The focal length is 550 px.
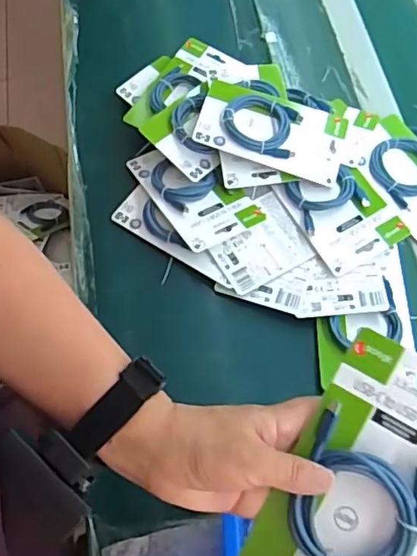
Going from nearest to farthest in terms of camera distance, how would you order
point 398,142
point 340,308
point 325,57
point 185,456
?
point 185,456
point 340,308
point 398,142
point 325,57

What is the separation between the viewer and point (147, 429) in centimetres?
34.2

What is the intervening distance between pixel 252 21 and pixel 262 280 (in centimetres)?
44.0

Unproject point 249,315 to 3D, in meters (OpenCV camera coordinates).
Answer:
(0.046, 0.041, 0.622)

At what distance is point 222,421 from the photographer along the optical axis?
356mm

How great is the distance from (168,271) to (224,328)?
0.312ft

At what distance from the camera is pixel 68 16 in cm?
80.0

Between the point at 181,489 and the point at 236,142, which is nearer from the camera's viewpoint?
the point at 181,489

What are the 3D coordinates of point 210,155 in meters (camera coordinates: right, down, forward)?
(0.003, -0.151, 0.670)

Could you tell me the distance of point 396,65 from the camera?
82.6 cm

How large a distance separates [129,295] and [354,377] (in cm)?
32.7

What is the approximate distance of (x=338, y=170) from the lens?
2.163 feet

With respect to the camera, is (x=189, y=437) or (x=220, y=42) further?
(x=220, y=42)

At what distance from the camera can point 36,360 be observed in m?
0.34

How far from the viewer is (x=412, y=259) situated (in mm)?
643

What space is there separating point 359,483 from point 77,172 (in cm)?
49.5

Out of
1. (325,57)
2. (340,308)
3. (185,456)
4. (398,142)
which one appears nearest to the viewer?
(185,456)

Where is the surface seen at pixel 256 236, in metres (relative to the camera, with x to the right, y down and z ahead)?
(0.056, -0.049, 0.645)

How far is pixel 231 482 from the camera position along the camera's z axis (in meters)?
0.34

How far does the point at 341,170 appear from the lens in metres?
0.66

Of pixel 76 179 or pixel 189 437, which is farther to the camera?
pixel 76 179

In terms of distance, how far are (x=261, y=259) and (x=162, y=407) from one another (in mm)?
313

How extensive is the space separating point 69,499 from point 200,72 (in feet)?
1.93
